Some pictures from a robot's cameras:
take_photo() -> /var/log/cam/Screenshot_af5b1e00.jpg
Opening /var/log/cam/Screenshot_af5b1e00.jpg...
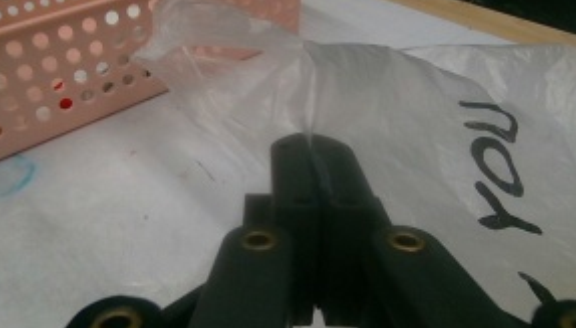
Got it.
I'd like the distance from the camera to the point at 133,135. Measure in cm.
29.2 cm.
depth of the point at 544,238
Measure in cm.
21.9 cm.
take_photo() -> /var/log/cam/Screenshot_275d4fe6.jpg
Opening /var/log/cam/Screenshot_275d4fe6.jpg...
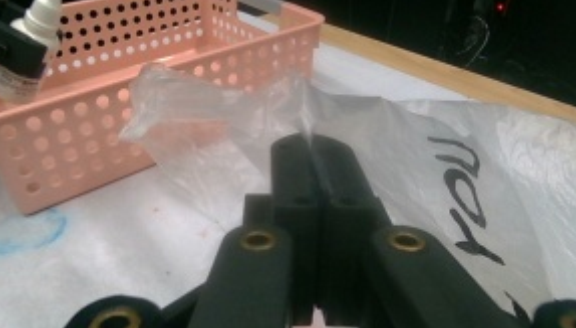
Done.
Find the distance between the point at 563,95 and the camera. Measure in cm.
177.5 cm.
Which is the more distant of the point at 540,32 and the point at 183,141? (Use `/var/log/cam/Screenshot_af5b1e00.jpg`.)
The point at 540,32.
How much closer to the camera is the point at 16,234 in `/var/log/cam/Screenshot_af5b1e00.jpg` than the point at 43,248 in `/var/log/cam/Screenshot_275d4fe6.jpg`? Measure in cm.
4.6 cm.
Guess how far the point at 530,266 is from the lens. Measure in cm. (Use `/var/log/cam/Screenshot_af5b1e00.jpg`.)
20.7 cm.
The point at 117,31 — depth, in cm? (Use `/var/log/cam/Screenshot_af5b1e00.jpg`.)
27.6 cm.
